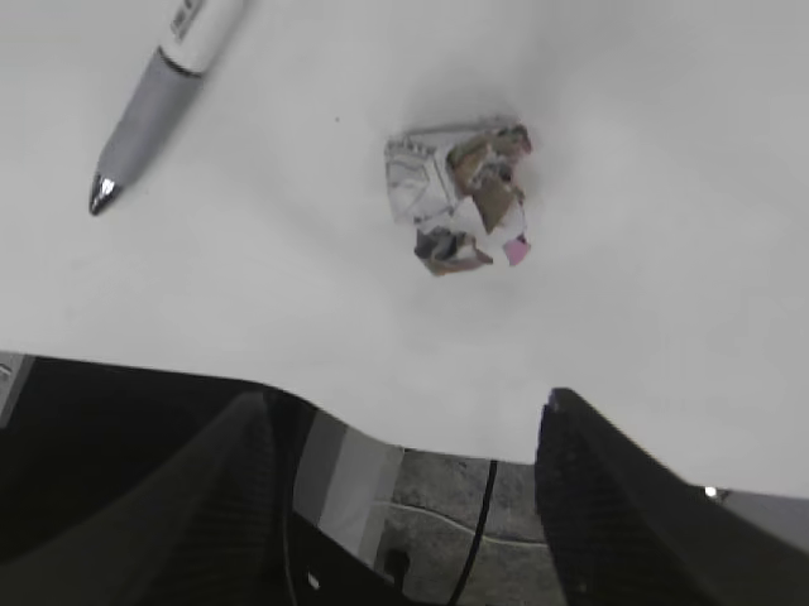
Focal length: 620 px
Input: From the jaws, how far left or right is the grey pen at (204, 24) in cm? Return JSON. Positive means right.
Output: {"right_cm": -4.4}
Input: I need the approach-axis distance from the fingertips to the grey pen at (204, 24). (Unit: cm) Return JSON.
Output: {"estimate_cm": 5.5}
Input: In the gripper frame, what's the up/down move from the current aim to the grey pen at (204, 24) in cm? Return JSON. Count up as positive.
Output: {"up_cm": 6.7}
